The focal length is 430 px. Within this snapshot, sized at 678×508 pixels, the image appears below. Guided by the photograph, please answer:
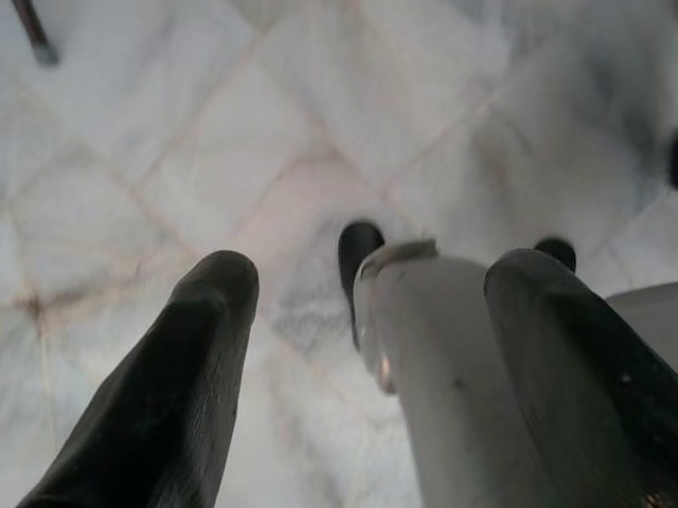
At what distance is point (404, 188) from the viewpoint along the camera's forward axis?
599mm

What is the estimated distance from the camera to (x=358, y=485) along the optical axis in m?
0.62

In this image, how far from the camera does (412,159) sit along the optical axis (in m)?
0.60

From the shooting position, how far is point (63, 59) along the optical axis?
570mm

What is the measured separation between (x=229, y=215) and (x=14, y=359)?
370 mm

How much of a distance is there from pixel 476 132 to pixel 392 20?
19.3 centimetres

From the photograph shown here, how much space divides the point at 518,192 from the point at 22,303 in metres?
0.72

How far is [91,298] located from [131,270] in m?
0.07

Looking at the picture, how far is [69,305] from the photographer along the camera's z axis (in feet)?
1.96

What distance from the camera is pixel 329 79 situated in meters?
0.58

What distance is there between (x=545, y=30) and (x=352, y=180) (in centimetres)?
34.2

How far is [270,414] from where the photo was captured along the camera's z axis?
609 mm

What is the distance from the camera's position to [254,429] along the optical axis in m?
0.61

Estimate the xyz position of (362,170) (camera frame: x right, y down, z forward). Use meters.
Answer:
(0.029, -0.122, 0.595)

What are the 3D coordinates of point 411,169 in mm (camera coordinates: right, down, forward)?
(97, -124, 598)

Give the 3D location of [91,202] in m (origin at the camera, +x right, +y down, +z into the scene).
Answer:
(-0.349, -0.078, 0.589)

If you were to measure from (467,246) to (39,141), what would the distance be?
613mm

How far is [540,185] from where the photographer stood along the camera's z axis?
60.5 centimetres
